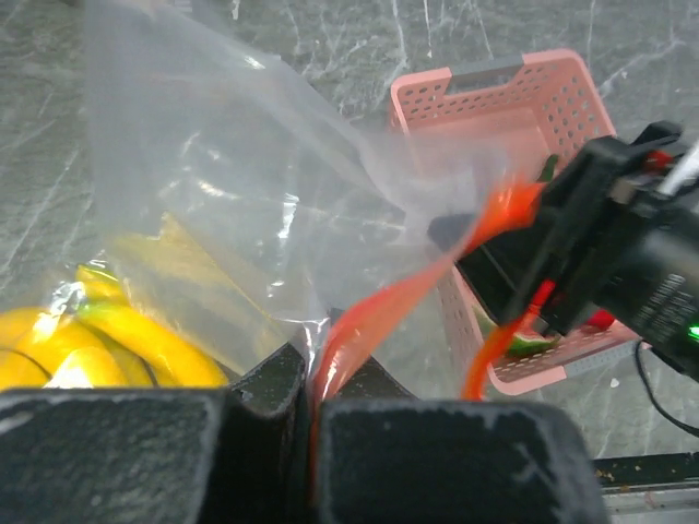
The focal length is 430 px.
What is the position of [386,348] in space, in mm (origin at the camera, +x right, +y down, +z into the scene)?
(36, 81, 414)

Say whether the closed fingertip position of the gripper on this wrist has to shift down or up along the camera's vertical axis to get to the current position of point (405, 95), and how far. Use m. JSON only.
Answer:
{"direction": "up", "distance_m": 0.179}

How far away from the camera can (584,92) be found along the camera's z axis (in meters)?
0.43

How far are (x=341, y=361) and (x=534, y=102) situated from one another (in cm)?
49.3

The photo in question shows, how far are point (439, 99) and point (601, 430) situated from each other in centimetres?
37.3

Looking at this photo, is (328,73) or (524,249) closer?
(524,249)

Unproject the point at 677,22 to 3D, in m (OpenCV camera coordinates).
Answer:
(0.445, -0.328, 0.573)

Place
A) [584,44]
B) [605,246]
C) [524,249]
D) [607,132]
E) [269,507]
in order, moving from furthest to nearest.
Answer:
[584,44] → [607,132] → [524,249] → [605,246] → [269,507]

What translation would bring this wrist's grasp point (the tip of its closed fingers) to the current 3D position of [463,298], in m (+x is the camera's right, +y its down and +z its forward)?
(0.094, 0.009, 0.203)

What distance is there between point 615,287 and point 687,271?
26 millimetres

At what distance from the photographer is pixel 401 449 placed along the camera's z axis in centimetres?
3.2

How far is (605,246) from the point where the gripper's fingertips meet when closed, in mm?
109

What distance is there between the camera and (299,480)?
0.07 meters

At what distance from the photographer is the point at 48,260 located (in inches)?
15.25

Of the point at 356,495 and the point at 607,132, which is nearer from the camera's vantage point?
the point at 356,495

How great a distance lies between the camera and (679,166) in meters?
0.16

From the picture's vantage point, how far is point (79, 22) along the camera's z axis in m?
0.44

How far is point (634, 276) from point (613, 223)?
0.03m

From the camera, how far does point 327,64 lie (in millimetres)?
476

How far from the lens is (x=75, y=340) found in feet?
0.98

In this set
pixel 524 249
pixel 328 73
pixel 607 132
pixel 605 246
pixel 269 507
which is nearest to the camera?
pixel 269 507

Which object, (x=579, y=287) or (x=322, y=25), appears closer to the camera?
(x=579, y=287)

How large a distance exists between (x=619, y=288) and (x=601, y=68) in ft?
1.59

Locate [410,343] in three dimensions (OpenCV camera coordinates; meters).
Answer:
(0.060, 0.077, 0.419)

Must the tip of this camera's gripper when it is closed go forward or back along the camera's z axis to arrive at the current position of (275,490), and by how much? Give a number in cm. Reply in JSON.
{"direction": "back", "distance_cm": 9.0}

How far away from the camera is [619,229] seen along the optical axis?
16.6 cm

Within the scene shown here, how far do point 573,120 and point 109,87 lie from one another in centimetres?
47.5
